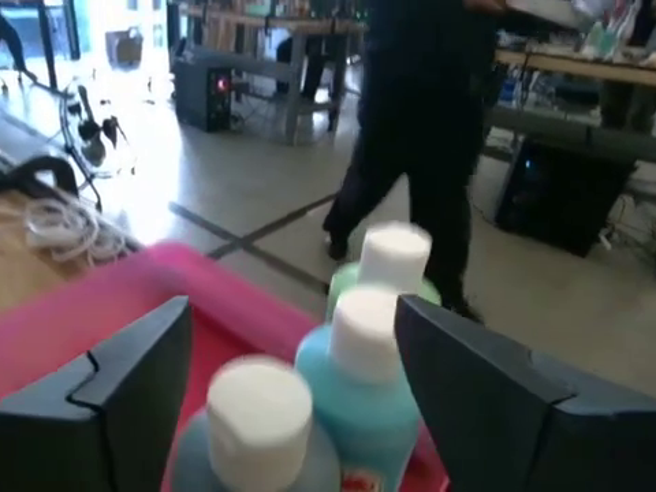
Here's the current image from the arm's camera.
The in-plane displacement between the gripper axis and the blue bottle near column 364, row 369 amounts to 2.3 centimetres to the right and 3.5 centimetres down.
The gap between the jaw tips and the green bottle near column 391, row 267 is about 8.3 centimetres.
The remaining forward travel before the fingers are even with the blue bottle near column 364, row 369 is 2.6 centimetres.
